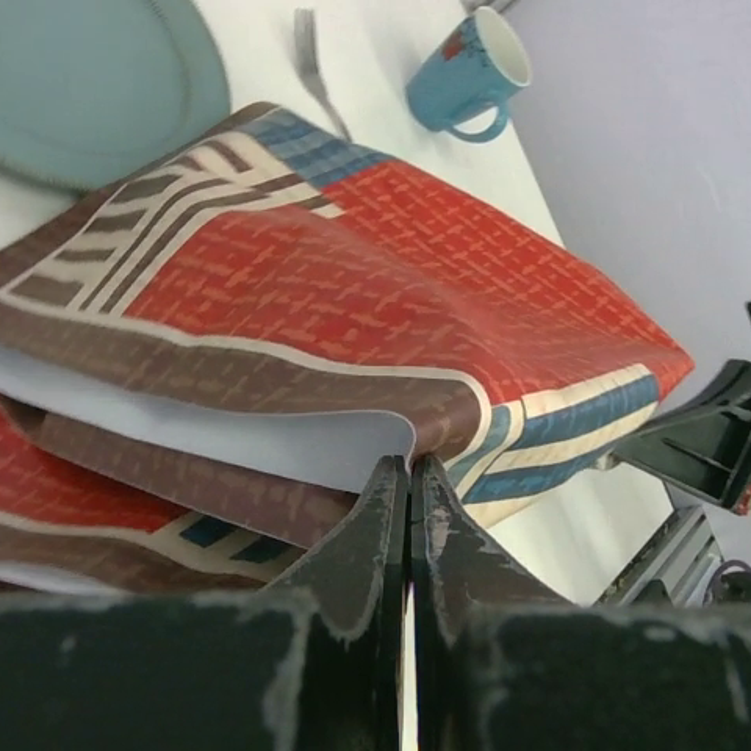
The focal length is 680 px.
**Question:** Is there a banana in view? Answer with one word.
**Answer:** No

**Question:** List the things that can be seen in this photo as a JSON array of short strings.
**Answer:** ["plate", "fork", "mug", "patterned mat or cloth", "white table", "gripper fingers"]

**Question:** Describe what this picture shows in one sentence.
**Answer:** A dark gripper holds the edge of a folded red, brown, cream and blue patterned sheet over a white table set with a blue-green plate, a fork and a blue mug, while another dark gripper appears at the right.

**Question:** How wide is the cup seen at (463,71), so I know how far to open the claw?
**Answer:** It measures about 4.6 inches.

